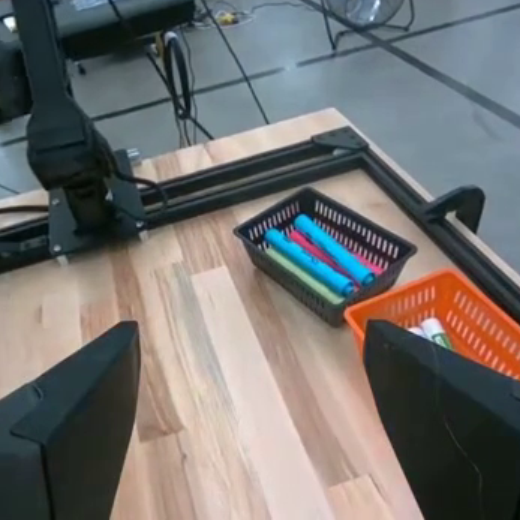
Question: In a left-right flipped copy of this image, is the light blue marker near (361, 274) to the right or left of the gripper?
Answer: left

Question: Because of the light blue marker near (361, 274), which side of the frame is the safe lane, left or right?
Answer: left

